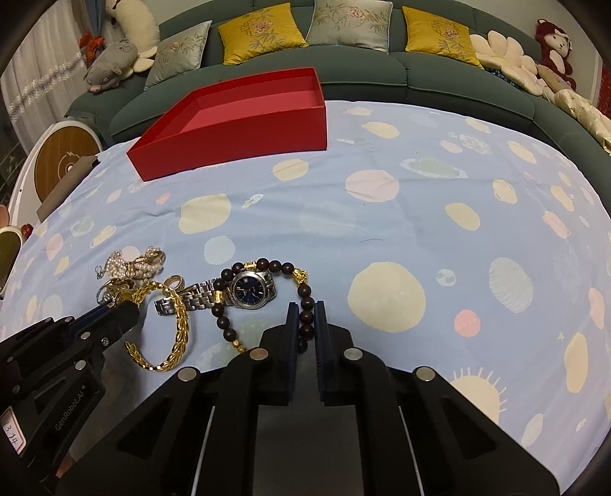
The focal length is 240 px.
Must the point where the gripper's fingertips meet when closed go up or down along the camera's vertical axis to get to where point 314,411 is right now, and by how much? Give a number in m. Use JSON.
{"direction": "down", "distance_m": 0.047}

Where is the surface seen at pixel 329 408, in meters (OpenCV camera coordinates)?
(0.012, 0.082, 0.099)

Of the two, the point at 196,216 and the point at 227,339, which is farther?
the point at 196,216

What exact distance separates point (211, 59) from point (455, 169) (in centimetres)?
137.6

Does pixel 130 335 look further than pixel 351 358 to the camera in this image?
Yes

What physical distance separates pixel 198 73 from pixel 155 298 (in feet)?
3.714

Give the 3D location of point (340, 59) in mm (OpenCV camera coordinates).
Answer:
(129, -692, 653)

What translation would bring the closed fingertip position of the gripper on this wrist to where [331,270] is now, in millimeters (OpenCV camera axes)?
(15, -22, 18)

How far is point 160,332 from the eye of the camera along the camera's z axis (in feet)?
0.426

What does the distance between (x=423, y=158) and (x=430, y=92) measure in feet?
2.335

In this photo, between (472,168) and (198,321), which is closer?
(198,321)

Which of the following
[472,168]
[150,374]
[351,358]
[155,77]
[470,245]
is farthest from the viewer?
[155,77]

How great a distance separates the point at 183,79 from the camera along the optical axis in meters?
0.774

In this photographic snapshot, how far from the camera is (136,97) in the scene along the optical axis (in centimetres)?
81.7

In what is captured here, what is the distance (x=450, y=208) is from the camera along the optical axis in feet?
0.555

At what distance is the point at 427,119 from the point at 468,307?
279mm

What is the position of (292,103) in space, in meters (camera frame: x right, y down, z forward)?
(-0.021, -0.230, 0.325)

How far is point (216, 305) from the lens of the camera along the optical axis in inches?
5.22

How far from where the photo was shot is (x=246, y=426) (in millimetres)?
46

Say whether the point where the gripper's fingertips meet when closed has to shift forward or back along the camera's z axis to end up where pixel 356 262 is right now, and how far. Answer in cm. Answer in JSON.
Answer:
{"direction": "forward", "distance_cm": 1.9}

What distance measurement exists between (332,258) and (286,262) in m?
0.030

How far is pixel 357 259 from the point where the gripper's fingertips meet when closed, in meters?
0.048

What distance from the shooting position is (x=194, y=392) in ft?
0.184

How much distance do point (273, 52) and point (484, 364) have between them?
1233 millimetres

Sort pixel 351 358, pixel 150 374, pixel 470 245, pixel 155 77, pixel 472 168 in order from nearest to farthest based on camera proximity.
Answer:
pixel 351 358 → pixel 150 374 → pixel 470 245 → pixel 472 168 → pixel 155 77

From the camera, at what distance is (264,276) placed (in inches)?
5.42

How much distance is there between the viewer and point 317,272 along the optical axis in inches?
5.79
